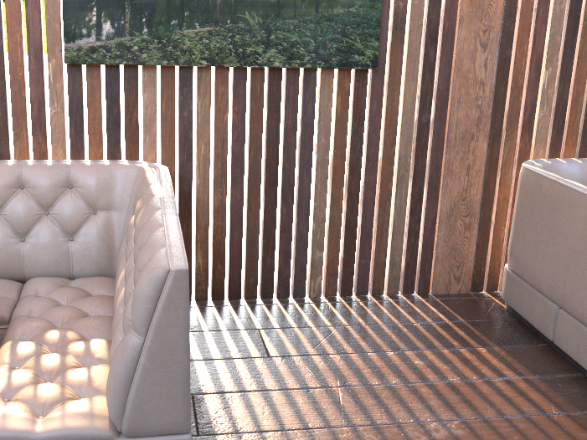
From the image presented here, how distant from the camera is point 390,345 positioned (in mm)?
3845

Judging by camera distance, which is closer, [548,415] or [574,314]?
[548,415]

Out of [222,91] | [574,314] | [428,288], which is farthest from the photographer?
[428,288]

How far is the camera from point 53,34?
369 centimetres

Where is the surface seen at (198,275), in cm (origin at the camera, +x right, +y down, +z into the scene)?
(-54, 32, 422)

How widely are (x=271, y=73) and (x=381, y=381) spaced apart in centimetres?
170

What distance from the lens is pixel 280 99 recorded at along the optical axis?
4.03 metres

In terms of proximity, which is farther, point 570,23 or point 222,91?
point 570,23

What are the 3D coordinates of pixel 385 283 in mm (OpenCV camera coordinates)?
(554, 382, 4524)

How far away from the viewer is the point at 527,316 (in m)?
4.09

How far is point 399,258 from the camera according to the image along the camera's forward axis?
4.45m

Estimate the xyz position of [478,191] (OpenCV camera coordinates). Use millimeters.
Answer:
(1085, -166, 4421)

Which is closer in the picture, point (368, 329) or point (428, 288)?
point (368, 329)

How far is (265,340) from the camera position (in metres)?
3.83

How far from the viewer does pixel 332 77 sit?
13.3 feet

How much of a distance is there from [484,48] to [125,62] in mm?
1975

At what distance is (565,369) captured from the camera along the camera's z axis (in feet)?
12.1

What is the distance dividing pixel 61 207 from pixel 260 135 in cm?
113

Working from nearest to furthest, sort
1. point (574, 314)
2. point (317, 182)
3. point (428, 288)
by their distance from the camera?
point (574, 314) < point (317, 182) < point (428, 288)

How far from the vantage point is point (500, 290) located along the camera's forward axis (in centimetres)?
466

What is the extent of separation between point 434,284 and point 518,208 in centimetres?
70

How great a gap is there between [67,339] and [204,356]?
2.58 feet

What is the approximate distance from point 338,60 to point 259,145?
62 cm
